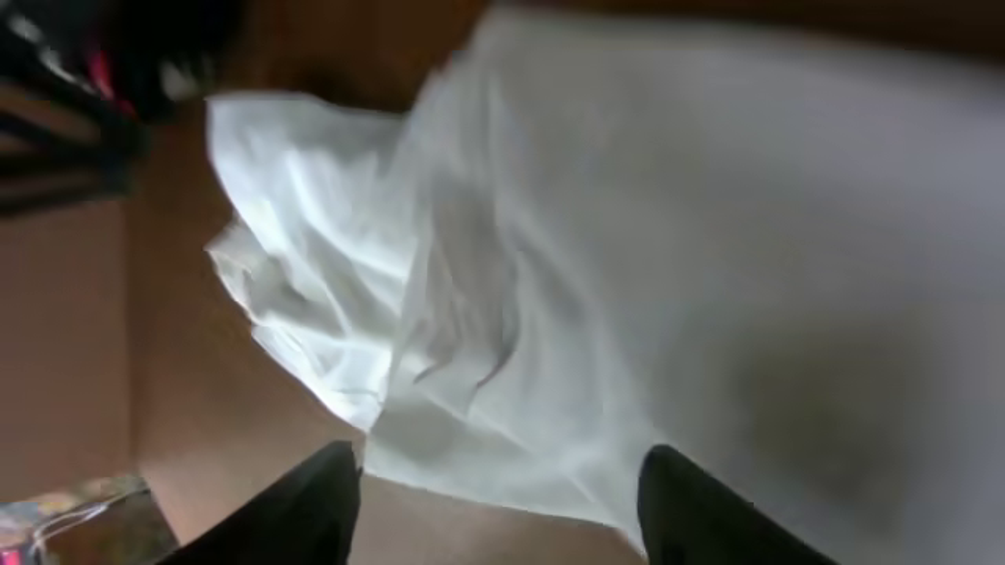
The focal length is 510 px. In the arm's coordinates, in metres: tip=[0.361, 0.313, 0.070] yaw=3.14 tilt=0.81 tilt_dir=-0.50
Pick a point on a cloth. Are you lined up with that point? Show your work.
Cloth: pixel (628, 267)
Spot straight below the gripper: (677, 384)
Gap right in the picture ≈ -0.017 m
Gap up in the picture ≈ 0.034 m
Picture right, in the arm's axes = (cos(yaw), sin(yaw)) = (cos(3.14), sin(3.14)) = (-1.000, 0.002)
Picture up, in the arm's axes = (-sin(yaw), cos(yaw)) = (-0.002, -1.000)
Move = gap right · picture right + gap up · picture up = -0.017 · (-1.000, 0.002) + 0.034 · (-0.002, -1.000) = (0.017, -0.034) m
New position = tip + move = (0.361, 0.313) + (0.017, -0.034) = (0.378, 0.279) m
Distance to move = √(0.017² + (-0.034)²) = 0.038 m
Lined up (within 0.02 m)? 0.038 ≥ 0.02, so no
